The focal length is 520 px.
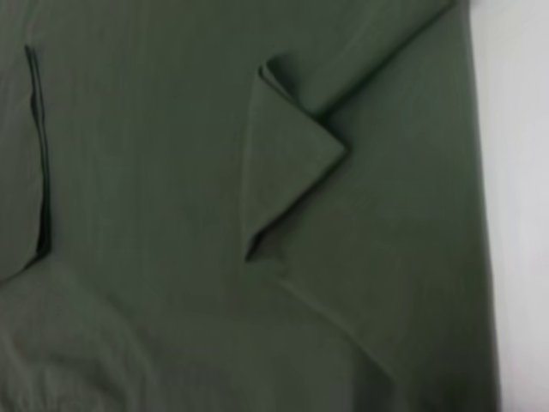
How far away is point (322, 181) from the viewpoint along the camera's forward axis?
0.246 meters

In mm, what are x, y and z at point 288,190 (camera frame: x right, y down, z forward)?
(4, -8, 251)

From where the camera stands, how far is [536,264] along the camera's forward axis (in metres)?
0.192

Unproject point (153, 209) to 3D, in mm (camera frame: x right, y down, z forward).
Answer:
(-76, 1, 315)

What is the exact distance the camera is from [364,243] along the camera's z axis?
23.0cm

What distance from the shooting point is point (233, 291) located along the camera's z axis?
267mm

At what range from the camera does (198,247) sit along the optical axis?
287 mm

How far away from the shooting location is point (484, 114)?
0.698ft

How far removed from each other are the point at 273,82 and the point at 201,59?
6.8 cm

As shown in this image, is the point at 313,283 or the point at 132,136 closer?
the point at 313,283

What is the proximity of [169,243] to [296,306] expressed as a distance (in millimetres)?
95

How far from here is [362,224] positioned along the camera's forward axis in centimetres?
23.2

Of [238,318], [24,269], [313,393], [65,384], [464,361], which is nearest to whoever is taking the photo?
[464,361]

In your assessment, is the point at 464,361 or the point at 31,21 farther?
the point at 31,21

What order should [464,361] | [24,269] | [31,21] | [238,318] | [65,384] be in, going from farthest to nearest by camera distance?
1. [31,21]
2. [24,269]
3. [65,384]
4. [238,318]
5. [464,361]

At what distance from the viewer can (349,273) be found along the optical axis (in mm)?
232

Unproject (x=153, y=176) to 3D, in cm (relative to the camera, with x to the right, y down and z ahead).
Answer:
(-7.8, -1.9, 32.0)

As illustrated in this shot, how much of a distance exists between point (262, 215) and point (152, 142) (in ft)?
0.357

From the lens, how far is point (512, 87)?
20.8 cm

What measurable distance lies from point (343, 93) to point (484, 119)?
0.214 ft

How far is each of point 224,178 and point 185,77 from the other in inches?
3.04

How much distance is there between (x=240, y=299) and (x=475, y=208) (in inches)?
4.80

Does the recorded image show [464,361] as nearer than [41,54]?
Yes
